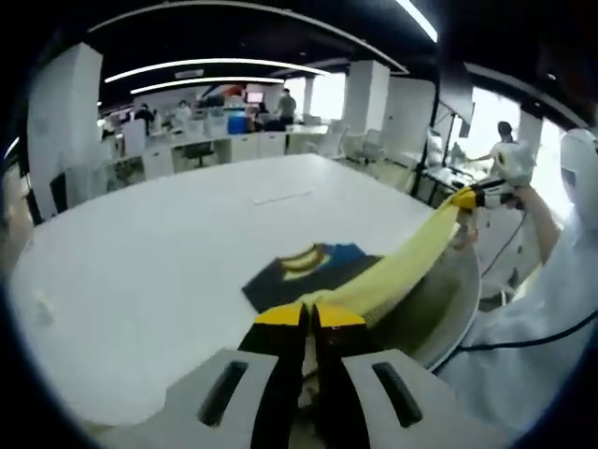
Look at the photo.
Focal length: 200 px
what depth is the spot at pixel (371,66) at
Answer in m. Number only.
3.31
does the spot at pixel (308,119) sit further than 11 m away from the lens
Yes or no?
No
How far off is the spot at pixel (457,159) from whoever took this picture? Answer in m. Number only.
1.47
Does the gap between the lens and the spot at pixel (158,97) exceed 3 m? Yes or no?
Yes
Depth to the spot at pixel (436,160), please. Answer in m. Number only.
1.02
How far is the spot at pixel (291,137) from where the picture was taken? Answer in m. Number only.
3.60
Tell me how far into the scene the spot at pixel (142,280) sits, measured from the camera. Answer in m. Number only.
0.35
